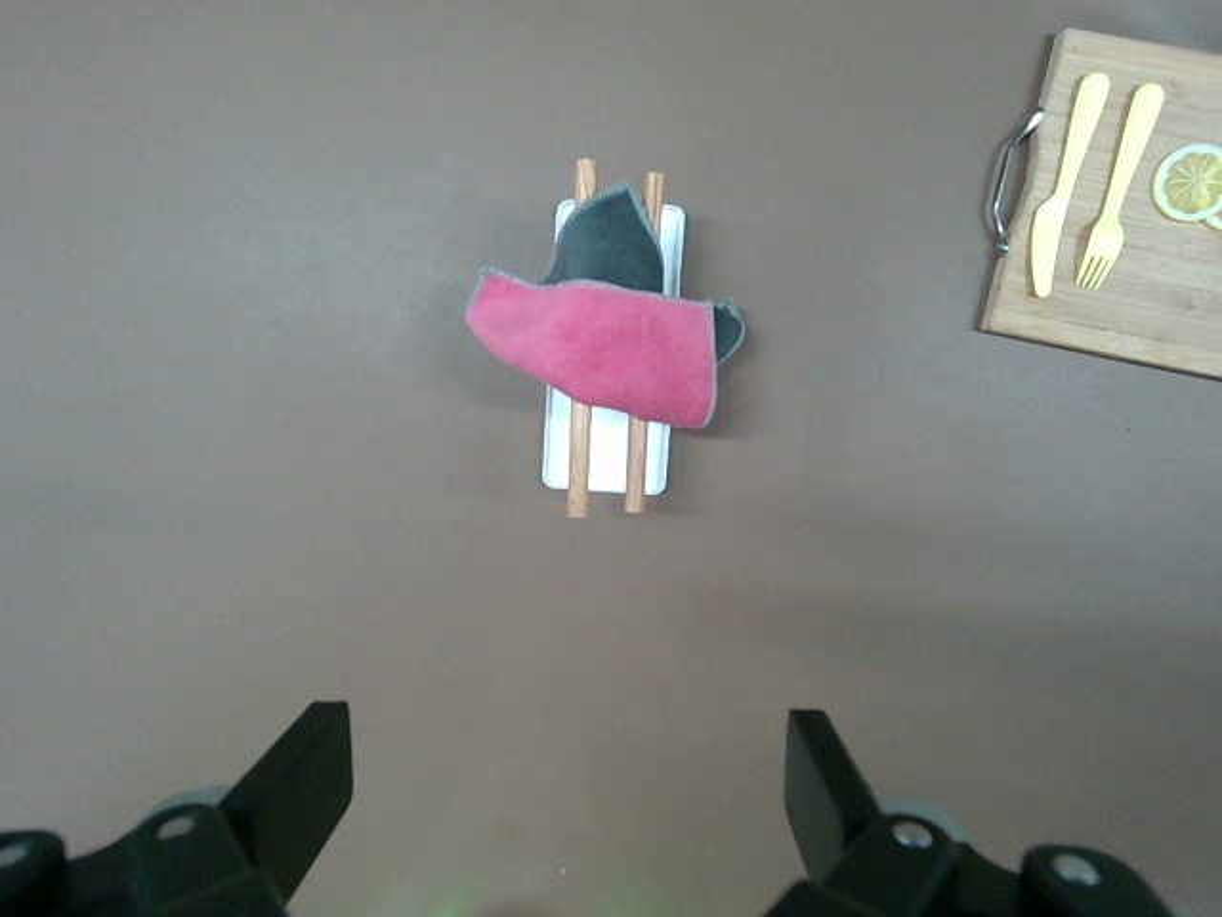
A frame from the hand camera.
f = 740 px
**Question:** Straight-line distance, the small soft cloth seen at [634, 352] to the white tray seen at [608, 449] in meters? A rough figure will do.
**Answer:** 0.15

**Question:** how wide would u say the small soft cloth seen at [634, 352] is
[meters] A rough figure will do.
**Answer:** 0.08

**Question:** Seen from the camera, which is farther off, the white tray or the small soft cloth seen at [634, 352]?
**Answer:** white tray

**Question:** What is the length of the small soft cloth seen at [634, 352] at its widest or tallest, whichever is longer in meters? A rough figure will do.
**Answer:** 0.19

